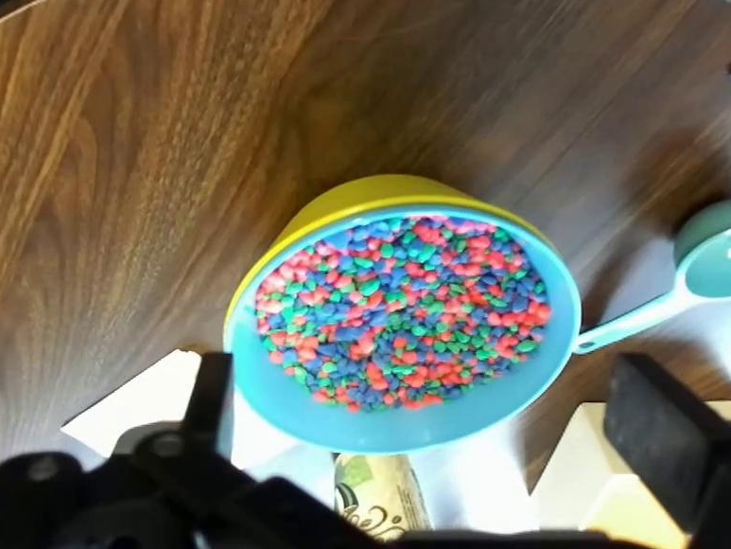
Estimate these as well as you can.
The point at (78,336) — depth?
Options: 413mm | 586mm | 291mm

413mm

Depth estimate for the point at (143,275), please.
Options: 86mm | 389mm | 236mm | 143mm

389mm

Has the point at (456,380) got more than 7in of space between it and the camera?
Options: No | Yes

Yes

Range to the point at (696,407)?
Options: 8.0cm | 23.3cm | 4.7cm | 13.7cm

13.7cm

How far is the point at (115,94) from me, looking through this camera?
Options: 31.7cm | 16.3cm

31.7cm

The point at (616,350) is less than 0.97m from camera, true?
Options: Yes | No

Yes

